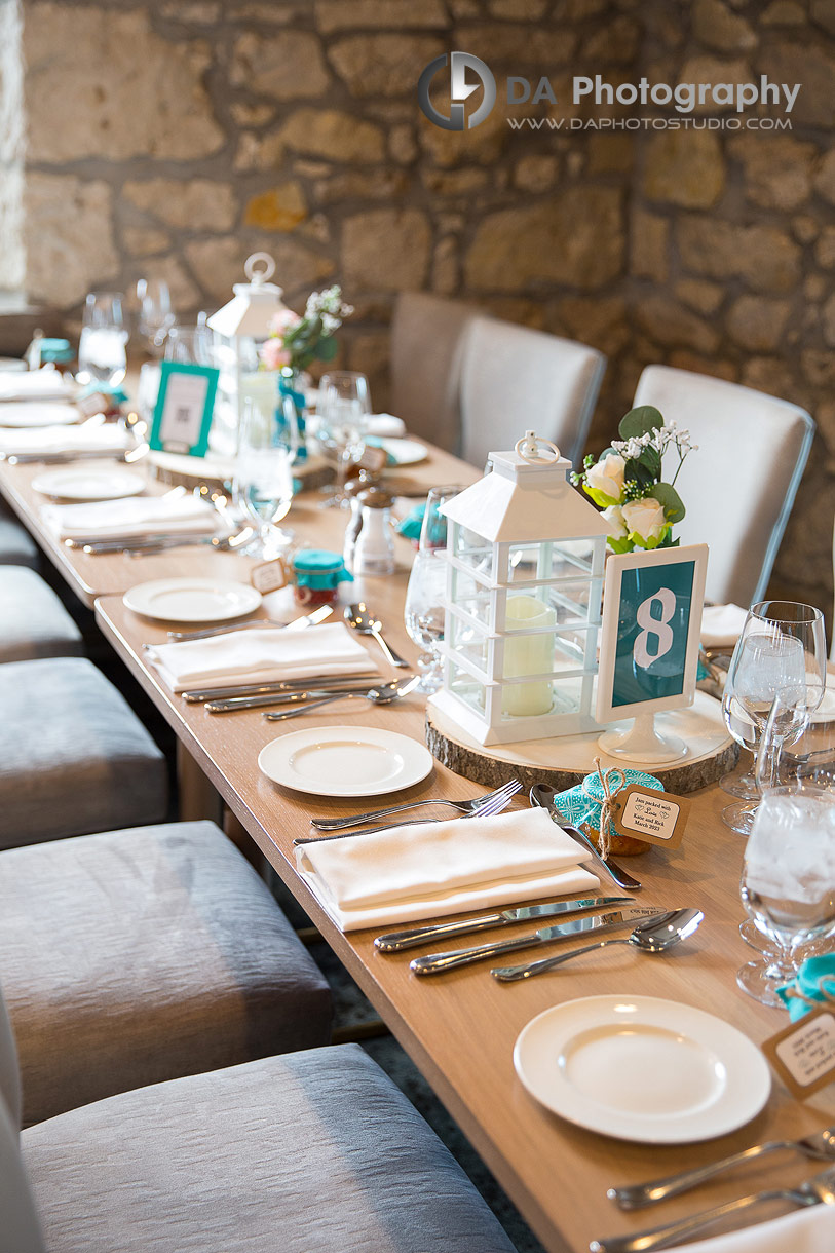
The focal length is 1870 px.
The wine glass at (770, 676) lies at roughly 1.5 meters from the camera.
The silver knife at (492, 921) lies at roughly 1.3 meters from the camera.
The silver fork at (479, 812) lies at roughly 1.4 meters from the camera.
